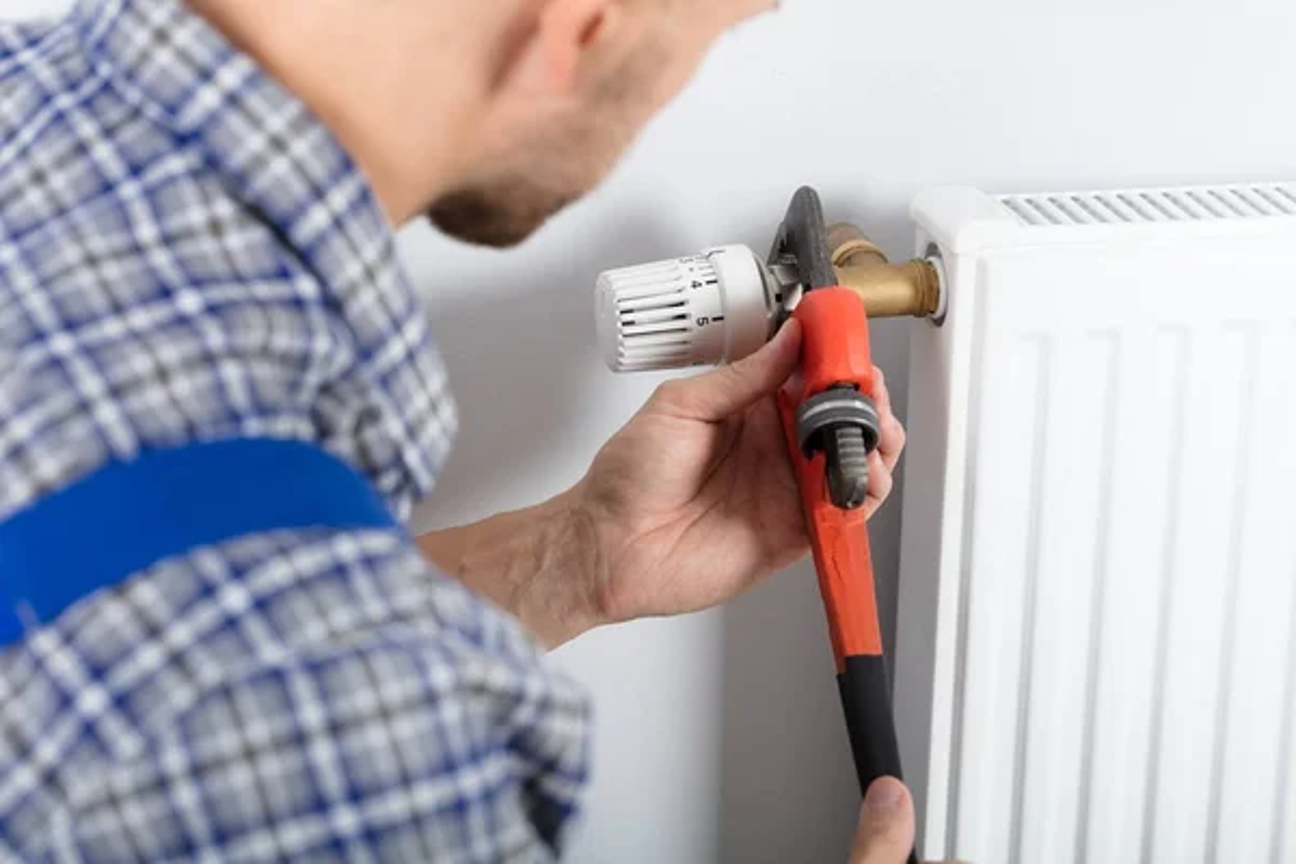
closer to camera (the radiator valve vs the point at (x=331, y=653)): the point at (x=331, y=653)
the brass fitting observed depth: 80.6 centimeters
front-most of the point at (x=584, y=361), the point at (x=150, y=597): the point at (x=150, y=597)
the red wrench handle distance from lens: 77.5 centimeters
